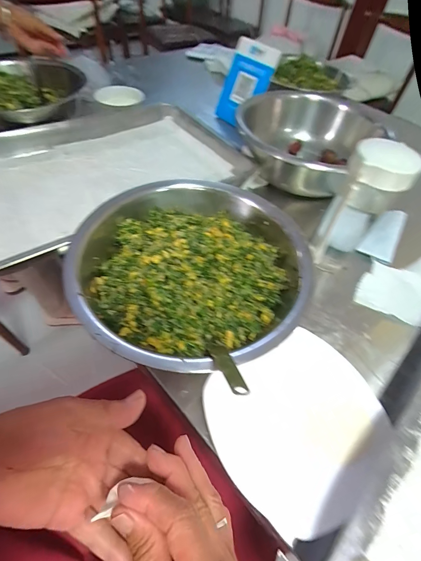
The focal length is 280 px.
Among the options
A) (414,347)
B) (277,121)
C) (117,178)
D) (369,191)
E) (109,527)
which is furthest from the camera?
(277,121)

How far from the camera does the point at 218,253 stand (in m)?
0.321

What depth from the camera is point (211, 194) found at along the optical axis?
421mm

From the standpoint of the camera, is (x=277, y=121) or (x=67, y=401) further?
(x=277, y=121)

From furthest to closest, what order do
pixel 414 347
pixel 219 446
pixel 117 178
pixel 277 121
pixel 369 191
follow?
pixel 277 121, pixel 117 178, pixel 414 347, pixel 369 191, pixel 219 446

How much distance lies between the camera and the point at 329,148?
0.608m

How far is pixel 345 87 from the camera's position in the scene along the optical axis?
0.766 m

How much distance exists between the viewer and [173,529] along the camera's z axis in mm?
161

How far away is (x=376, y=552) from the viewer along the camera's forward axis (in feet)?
0.808

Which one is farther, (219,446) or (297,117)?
(297,117)

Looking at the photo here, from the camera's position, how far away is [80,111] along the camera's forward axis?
0.598 m

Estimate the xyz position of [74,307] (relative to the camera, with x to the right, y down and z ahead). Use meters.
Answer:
(-0.136, 0.027, 0.278)

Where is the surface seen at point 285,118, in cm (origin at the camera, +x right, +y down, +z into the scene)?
(16.1, -34.8, 59.5)

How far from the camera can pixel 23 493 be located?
0.193 m

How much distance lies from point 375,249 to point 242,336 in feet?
1.027

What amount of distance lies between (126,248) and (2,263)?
0.487 ft

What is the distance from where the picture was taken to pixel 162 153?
23.53 inches

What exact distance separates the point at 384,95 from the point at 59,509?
179.0 centimetres

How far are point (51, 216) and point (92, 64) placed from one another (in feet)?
1.449

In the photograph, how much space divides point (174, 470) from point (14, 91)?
0.709 meters

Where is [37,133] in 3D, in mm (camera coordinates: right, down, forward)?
(-342, -291, 550)

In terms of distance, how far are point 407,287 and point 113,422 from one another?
44.3 cm

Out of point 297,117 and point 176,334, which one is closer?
point 176,334
